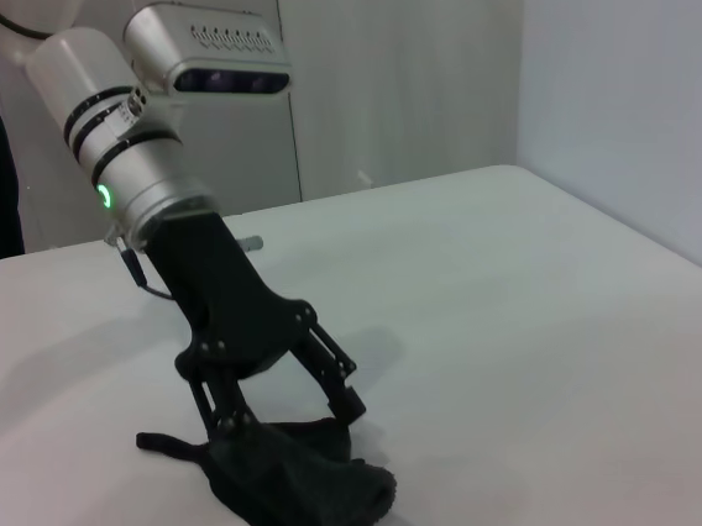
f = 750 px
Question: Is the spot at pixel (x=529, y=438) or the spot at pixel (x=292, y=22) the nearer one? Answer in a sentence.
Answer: Depth-wise, of the spot at pixel (x=529, y=438) and the spot at pixel (x=292, y=22), the nearer is the spot at pixel (x=529, y=438).

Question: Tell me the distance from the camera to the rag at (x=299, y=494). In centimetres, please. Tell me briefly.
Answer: The scene depth at the rag at (x=299, y=494) is 39 cm.

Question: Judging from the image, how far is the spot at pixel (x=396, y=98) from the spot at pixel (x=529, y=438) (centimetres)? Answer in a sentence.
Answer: distance from the spot at pixel (x=396, y=98) to the spot at pixel (x=529, y=438) is roughly 110 cm

